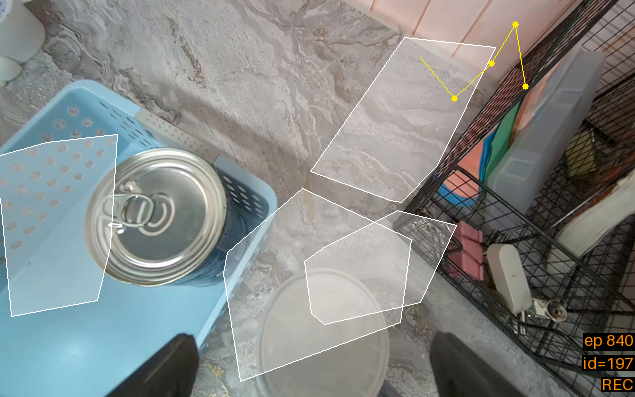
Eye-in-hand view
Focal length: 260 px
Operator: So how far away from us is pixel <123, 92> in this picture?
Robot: 12.8 inches.
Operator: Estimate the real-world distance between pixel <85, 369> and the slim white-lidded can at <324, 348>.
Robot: 9.8 inches.
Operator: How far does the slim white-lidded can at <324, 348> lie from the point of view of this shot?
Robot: 5.0 inches.
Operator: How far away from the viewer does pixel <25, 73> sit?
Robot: 12.6 inches.
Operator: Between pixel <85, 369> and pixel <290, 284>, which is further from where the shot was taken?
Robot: Pixel <85, 369>.
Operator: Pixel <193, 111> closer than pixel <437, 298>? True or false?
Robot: False.
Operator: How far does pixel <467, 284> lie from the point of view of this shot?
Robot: 11.0 inches.
